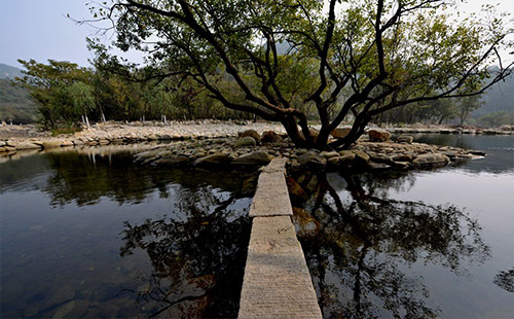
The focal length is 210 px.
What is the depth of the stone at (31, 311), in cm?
270.9
